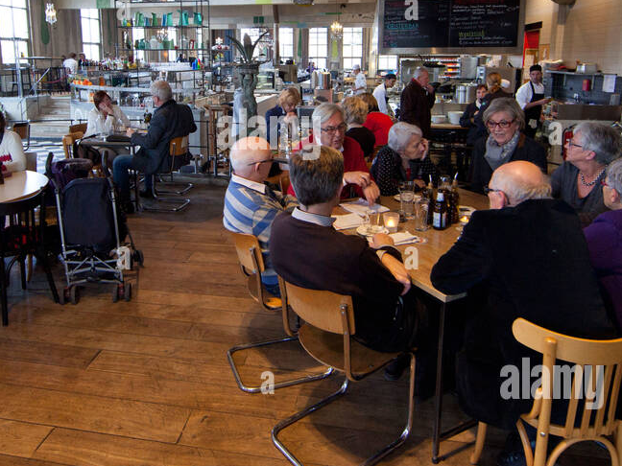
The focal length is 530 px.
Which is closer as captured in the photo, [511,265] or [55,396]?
[511,265]

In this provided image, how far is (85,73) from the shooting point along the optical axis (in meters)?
12.4

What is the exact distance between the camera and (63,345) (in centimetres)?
314

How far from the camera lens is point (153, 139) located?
537 centimetres

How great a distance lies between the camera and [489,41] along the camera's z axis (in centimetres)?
826

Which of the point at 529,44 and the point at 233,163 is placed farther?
the point at 529,44

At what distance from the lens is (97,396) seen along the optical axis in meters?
2.71

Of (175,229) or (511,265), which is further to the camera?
(175,229)

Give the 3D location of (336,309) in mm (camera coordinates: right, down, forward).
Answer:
(86, 274, 2028)

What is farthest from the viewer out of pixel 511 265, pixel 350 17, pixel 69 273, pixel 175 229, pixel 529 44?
pixel 350 17

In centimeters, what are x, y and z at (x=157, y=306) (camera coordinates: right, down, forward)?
(-106, 49, 364)

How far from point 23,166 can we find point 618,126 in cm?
603

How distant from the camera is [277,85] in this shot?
11.0 m

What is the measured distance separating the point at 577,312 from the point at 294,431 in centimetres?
134

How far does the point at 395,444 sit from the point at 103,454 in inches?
49.8

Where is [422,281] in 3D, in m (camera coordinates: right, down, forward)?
(0.43, 0.18, 2.19)

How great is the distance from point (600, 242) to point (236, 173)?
1.73 m

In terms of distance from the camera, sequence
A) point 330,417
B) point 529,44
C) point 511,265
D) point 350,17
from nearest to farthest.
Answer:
point 511,265, point 330,417, point 529,44, point 350,17

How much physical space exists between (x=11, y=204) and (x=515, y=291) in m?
3.04

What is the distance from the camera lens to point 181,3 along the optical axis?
990 centimetres

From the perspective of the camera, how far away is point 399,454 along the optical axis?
2440mm

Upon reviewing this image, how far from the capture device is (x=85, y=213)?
138 inches

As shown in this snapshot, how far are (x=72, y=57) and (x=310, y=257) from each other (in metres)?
14.9
